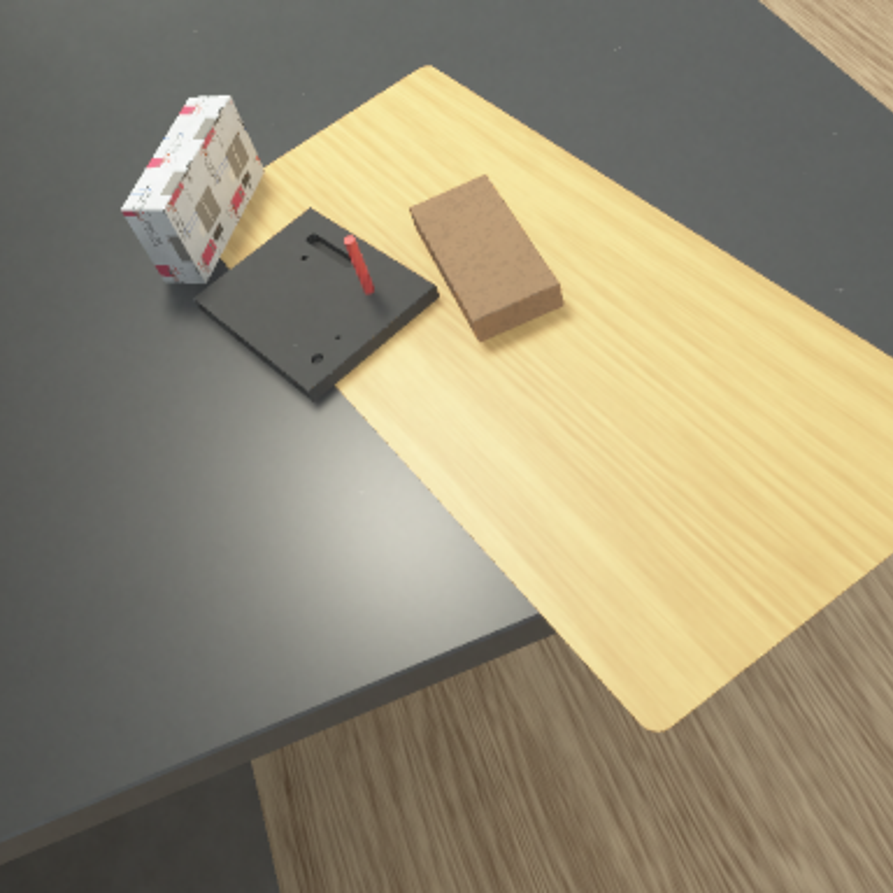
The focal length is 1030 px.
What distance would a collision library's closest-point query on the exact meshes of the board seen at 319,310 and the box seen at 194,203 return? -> 0.019 meters
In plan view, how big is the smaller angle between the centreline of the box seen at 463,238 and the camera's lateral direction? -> 70 degrees
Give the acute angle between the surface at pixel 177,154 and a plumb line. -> 89 degrees
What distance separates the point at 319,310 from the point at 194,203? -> 0.144 meters
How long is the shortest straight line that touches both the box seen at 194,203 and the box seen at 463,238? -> 0.163 meters
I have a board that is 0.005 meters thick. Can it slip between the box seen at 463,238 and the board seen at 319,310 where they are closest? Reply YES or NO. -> YES
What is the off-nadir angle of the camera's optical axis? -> 39 degrees
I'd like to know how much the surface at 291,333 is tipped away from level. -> 0 degrees
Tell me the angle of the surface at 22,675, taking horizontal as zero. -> 0 degrees
